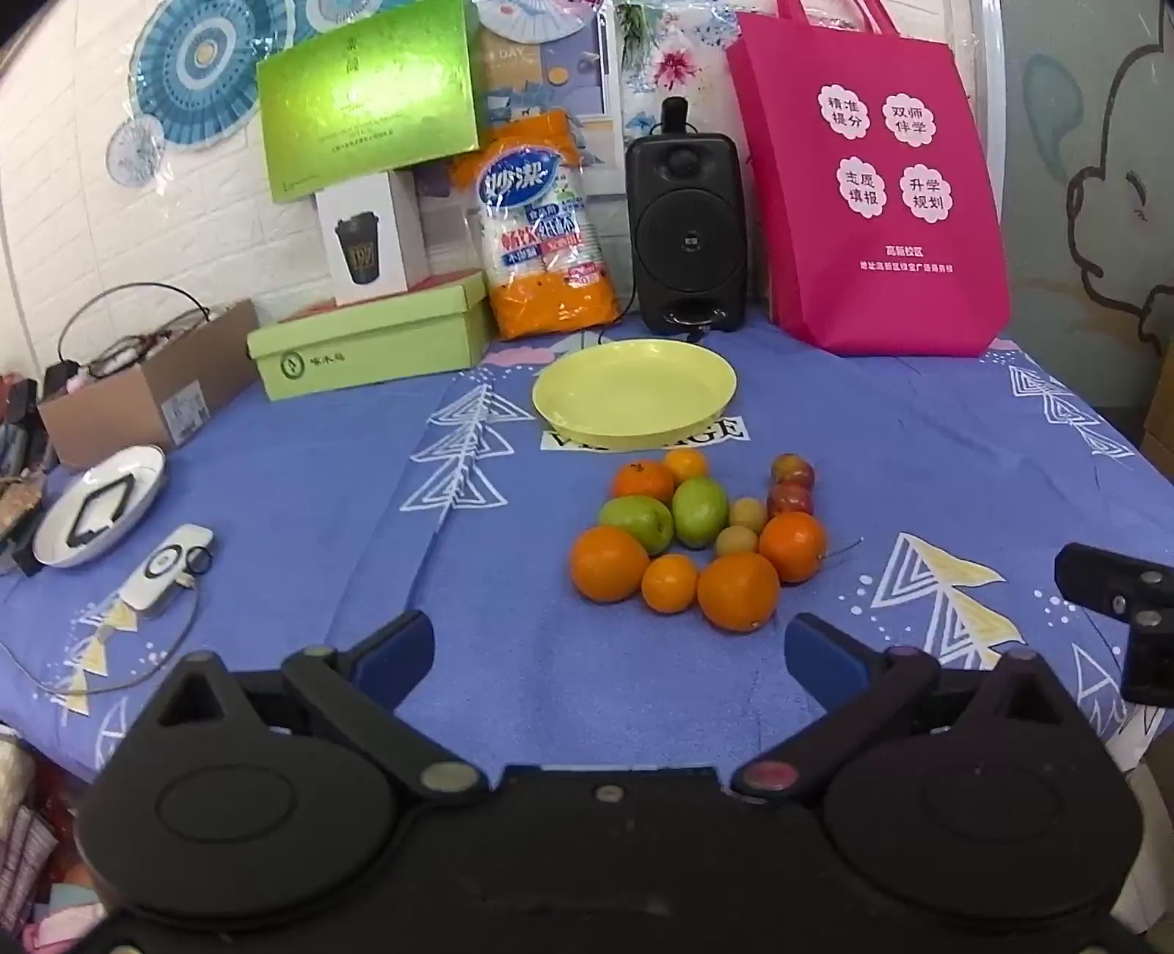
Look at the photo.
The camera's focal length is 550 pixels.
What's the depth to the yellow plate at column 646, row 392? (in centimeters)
about 50.4cm
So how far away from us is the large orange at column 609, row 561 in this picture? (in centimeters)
about 29.4cm
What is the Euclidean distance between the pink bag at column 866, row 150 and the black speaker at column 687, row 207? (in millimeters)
about 225mm
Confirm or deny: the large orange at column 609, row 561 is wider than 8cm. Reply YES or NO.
NO
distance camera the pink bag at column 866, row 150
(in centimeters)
about 47.9cm
